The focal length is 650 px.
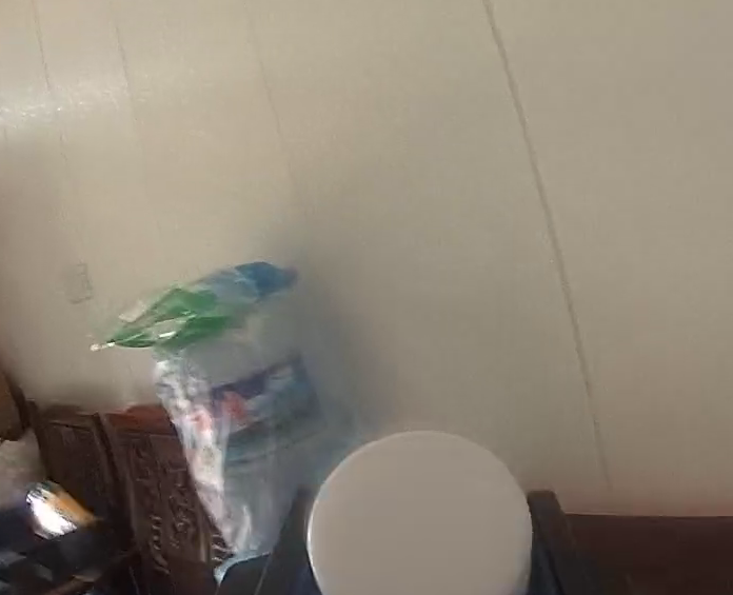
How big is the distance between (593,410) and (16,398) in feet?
7.395

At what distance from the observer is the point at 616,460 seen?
29.78 inches

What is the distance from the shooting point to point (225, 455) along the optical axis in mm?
845

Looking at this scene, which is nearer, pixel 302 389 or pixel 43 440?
pixel 302 389

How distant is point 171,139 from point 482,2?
26.41 inches

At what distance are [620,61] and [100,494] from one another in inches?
64.63

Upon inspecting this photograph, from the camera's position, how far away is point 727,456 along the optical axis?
65.7 centimetres

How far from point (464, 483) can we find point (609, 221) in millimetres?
649

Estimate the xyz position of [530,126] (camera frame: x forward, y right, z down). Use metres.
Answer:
(0.710, 0.184, -0.197)

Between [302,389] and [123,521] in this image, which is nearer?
[302,389]

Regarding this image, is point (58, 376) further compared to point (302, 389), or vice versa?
point (58, 376)

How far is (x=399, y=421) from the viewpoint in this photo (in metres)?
0.977

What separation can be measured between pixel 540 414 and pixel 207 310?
44.9 centimetres

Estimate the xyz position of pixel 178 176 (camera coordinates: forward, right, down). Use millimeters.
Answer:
(1159, -350, -225)

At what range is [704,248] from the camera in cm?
61.9

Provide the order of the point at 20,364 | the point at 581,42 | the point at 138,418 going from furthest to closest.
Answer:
1. the point at 20,364
2. the point at 138,418
3. the point at 581,42

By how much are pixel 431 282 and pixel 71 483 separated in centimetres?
149.7

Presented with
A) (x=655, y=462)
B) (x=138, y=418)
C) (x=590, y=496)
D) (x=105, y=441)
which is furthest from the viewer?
(x=105, y=441)

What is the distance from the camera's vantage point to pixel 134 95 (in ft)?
3.909

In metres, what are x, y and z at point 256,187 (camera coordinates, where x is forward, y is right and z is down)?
(1.032, -0.179, -0.177)

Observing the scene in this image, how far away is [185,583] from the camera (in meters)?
1.367

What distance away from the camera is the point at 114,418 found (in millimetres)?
1509

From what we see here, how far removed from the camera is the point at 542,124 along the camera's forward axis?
0.699 meters
